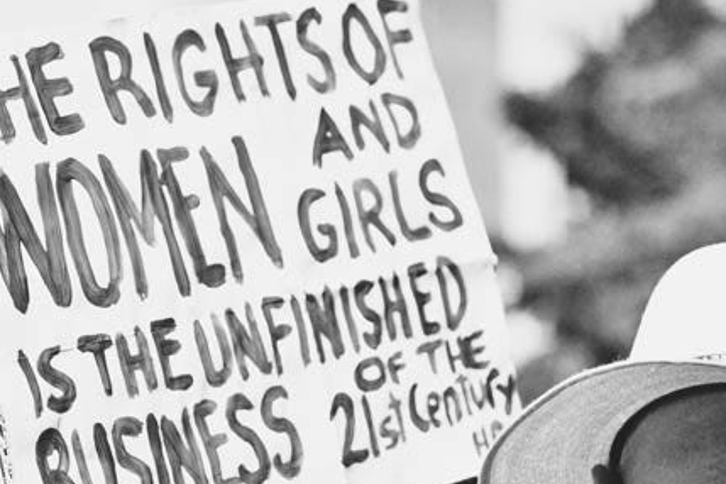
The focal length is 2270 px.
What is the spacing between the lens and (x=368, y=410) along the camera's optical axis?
11.2 ft

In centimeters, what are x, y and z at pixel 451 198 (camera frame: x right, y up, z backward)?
(14, 7, -367)

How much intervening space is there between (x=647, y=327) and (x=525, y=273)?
21.2 m

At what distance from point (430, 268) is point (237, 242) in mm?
372

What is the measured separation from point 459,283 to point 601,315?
1912cm

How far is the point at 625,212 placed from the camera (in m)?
24.8

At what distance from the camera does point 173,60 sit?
11.1ft

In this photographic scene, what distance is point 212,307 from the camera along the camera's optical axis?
3307mm

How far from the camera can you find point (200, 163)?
3364 mm

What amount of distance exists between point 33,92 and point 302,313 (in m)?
0.52

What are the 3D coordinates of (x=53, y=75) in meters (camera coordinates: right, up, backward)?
(-0.45, 0.24, -3.28)

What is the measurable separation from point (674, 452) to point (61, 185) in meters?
1.19

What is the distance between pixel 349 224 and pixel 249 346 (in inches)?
11.8

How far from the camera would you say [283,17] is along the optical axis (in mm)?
3533

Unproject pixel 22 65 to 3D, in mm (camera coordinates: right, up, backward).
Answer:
(-485, 252, -3228)

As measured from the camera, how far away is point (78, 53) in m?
3.30

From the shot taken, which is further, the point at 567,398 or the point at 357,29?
the point at 357,29

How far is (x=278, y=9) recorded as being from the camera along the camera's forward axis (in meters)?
3.53

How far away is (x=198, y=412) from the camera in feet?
10.6

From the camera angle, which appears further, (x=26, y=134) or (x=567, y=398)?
(x=26, y=134)

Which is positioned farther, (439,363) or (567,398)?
(439,363)
